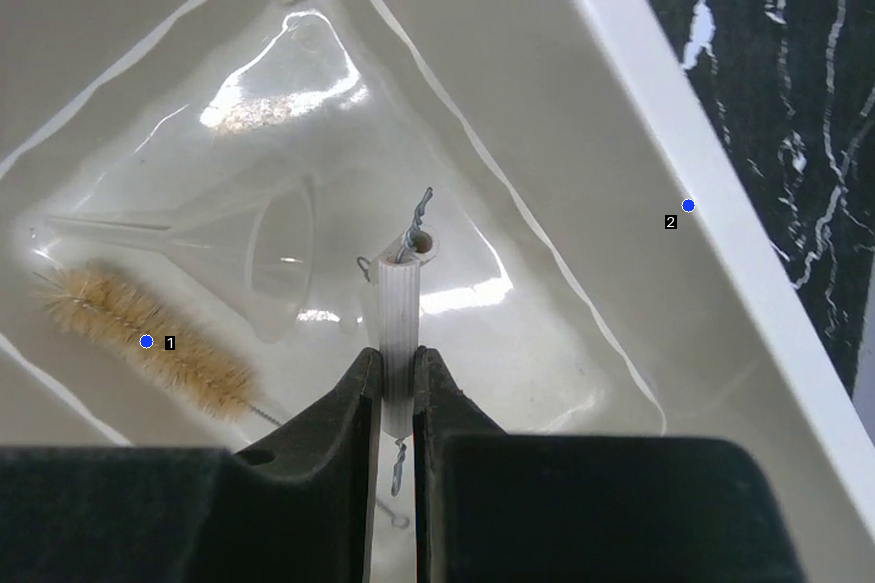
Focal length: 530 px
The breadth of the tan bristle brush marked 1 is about 30mm.
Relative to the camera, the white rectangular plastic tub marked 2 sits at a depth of 104mm.
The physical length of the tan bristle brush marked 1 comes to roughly 99mm.
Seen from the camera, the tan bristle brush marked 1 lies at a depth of 223mm.
